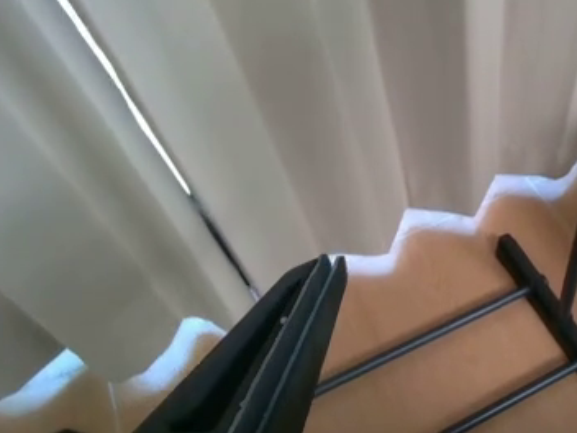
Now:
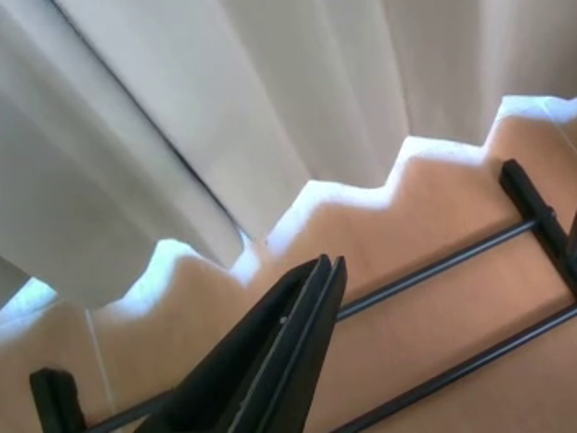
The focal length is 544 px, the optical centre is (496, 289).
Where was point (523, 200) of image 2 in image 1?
[518, 270]
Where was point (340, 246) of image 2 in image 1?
[348, 311]
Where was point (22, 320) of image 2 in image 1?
[48, 388]
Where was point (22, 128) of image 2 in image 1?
[76, 206]
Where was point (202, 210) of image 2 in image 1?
[224, 278]
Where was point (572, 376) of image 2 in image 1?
[568, 432]
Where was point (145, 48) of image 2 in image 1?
[189, 136]
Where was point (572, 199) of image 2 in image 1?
[562, 265]
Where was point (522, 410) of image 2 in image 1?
out of view
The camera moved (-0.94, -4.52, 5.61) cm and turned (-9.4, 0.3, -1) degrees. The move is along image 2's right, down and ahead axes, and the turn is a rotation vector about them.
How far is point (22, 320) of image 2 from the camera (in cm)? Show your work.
In image 1: (48, 388)
Lens distortion: small
With the camera's turn undone = (48, 388) rotated by (9.4, -0.3, 1) degrees = (49, 290)
Shift in y = 290 - 320 = -30 px
Pixels from centre = 290 - 289 = 1 px
Depth = (focal length · move down - pixels from centre · move ahead) / shift = (544 · (-4.52) - 1 · 5.61) / (-30) = (-2458.88 - 5.61) / (-30) = -2464.49 / (-30) = 82.1 cm
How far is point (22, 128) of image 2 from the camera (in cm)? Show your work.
In image 1: (76, 206)
Lens distortion: small
With the camera's turn undone = (76, 206) rotated by (9.4, -0.3, 1) degrees = (56, 103)
Shift in x = 56 - 22 = 34 px
Pixels from centre = 56 - 496 = -440 px
Depth = (focal length · move right - pixels from centre · move ahead) / shift = (544 · (-0.94) - (-440) · 5.61) / 34 = (-511.36 - (-2468.4)) / 34 = 1957.04 / 34 = 57.6 cm
